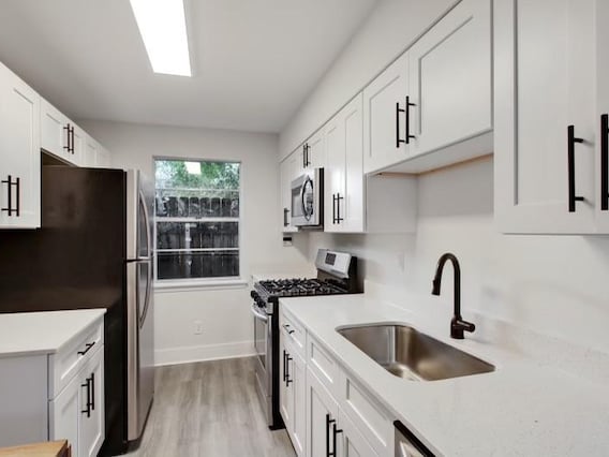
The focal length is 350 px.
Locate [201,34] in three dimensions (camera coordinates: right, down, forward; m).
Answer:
(-0.61, -1.14, 2.11)

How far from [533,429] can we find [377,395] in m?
0.39

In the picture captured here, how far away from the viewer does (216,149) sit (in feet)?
13.4

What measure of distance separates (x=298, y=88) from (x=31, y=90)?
5.82 ft

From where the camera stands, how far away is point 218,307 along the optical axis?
4.06 metres

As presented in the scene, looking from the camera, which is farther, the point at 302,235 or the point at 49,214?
the point at 302,235

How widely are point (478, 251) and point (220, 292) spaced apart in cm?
311

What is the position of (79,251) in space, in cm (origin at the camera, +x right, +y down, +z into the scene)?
(-143, 15, 232)

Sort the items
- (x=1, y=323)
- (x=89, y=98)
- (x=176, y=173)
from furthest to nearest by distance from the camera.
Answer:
(x=176, y=173) > (x=89, y=98) > (x=1, y=323)

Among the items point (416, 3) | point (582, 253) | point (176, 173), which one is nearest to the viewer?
point (582, 253)

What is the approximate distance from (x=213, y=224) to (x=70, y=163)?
5.51 feet

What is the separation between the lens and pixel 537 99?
3.07 ft

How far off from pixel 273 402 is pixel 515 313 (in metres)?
1.80

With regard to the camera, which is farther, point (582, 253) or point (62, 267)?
point (62, 267)

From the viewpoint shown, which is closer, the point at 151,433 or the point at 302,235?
the point at 151,433

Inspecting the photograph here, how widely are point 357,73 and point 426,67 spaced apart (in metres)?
0.72

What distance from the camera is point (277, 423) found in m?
2.55

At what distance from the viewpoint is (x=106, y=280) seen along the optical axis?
2.35m

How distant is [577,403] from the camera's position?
0.95m

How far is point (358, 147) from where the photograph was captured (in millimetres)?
2050

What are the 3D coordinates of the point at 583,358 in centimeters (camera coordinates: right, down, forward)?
(90, 42, 111)

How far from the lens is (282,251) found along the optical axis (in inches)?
169

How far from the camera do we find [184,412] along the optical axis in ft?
9.26
